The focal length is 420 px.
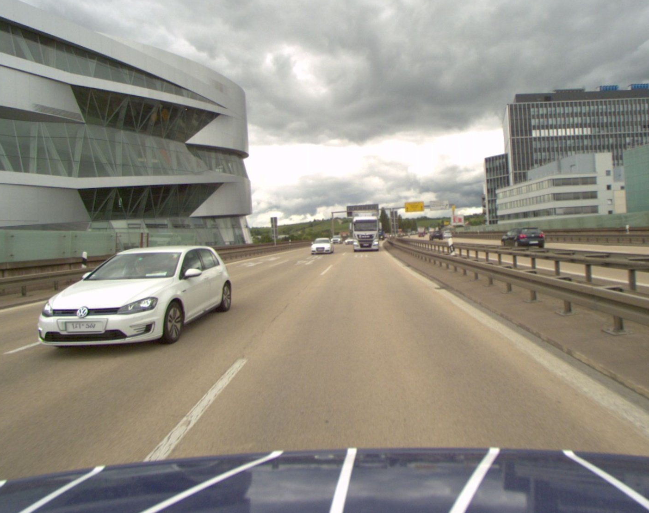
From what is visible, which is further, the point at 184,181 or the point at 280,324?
the point at 184,181

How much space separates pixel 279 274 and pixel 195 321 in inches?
485

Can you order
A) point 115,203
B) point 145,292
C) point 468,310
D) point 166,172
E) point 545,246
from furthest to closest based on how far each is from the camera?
point 166,172, point 115,203, point 545,246, point 468,310, point 145,292

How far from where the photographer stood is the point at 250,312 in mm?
9743

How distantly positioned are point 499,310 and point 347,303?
3.54 meters

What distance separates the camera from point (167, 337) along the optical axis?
6.31m

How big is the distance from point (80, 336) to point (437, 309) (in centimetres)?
653

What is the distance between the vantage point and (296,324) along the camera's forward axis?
8.09 metres

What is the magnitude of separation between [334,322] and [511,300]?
3936 mm

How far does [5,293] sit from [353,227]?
29889 mm

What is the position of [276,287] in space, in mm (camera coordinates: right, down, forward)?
(-1509, 1022, 14019)

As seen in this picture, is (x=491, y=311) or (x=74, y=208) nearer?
(x=491, y=311)

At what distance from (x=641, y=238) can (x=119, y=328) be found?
96.4ft

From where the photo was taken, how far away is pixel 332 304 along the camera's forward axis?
10.2 meters

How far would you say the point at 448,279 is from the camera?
13588 millimetres

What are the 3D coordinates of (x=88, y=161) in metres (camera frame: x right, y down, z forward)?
(-32.61, -13.32, 60.47)

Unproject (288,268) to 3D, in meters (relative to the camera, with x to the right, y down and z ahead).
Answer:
(-1.85, 0.60, 23.13)

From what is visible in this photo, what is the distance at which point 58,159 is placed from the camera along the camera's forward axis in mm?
56872

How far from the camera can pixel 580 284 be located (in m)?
9.46

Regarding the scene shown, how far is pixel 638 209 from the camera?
231 feet

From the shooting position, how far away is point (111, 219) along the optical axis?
65.1 meters

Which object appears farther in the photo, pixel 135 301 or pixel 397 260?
pixel 397 260

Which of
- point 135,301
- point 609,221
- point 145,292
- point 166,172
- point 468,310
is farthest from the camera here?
point 166,172
